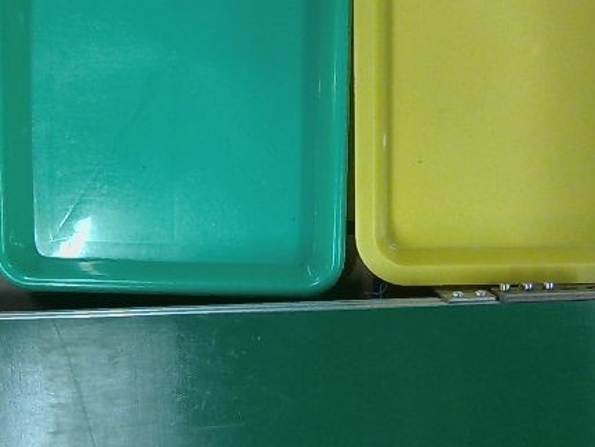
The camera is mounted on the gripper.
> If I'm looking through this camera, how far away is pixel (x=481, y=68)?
The distance between the lens and pixel (x=481, y=68) is 0.470 metres.
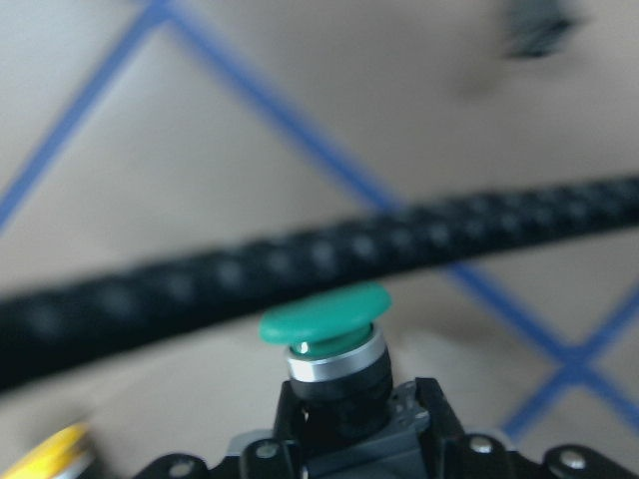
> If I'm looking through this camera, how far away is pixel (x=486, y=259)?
The distance between the lens and pixel (x=486, y=259) is 0.189 metres.
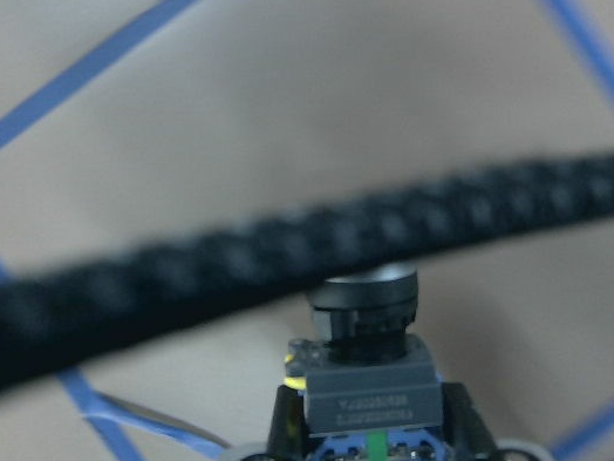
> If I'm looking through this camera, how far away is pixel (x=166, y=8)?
The distance between the lens and pixel (x=166, y=8) is 0.219 metres.
